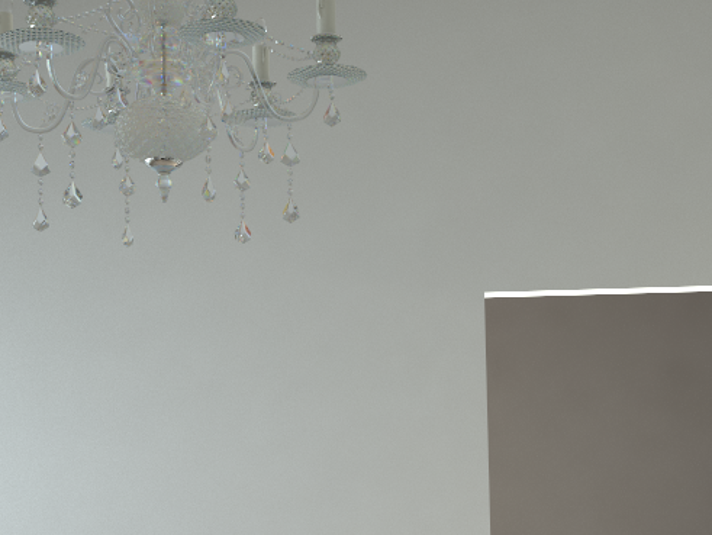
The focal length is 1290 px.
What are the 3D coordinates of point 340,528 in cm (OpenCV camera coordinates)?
(-5, 79, 383)

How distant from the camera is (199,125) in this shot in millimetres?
2005

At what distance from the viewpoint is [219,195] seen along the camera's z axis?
4.00 m

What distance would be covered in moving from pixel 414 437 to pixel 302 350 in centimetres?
43

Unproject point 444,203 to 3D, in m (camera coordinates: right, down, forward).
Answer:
(0.27, -0.19, 3.96)

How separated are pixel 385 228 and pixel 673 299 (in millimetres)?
1992

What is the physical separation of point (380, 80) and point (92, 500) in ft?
5.15

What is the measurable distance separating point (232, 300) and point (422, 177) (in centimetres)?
69

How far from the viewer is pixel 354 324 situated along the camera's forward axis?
3918 millimetres

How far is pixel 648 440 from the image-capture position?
5.41 m

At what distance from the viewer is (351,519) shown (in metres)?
3.83

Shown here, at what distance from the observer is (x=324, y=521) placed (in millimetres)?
3833

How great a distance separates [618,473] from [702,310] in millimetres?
766

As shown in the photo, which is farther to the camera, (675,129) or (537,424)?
(537,424)

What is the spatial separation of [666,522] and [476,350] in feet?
6.29

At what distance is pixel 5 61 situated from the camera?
206 cm

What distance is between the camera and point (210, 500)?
12.7 ft

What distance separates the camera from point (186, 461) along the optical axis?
388 cm

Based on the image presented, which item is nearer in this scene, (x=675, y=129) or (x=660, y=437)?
(x=675, y=129)

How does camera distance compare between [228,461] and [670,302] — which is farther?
[670,302]

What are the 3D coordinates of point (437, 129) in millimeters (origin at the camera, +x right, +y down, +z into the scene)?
(245, -416, 3991)
